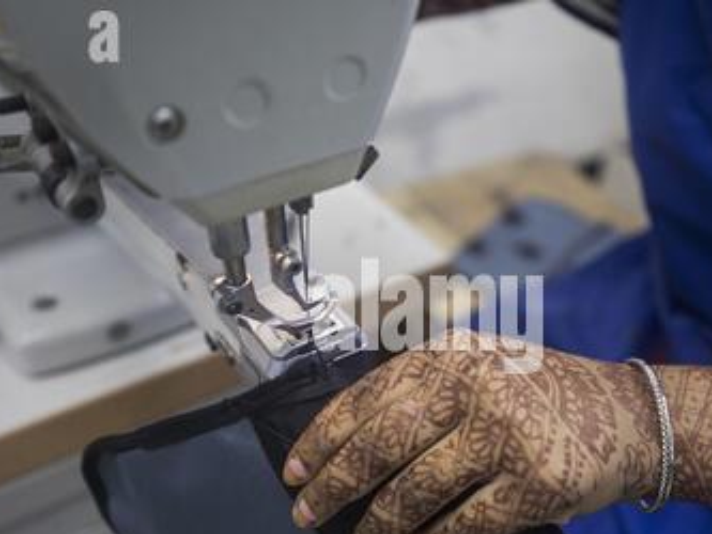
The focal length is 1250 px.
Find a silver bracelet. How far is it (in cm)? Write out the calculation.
Location: (663, 438)
Endpoints: (651, 366), (663, 505)
Span in the image = √((663 - 651)² + (505 - 366)²) = 140 px
True span ≈ 6.0 cm
Depth = focal length · true span / span in the image = 1250 · 6.0 / 140 = 53.6 cm
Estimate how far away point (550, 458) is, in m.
0.491
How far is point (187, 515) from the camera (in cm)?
54.9
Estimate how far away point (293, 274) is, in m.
0.517
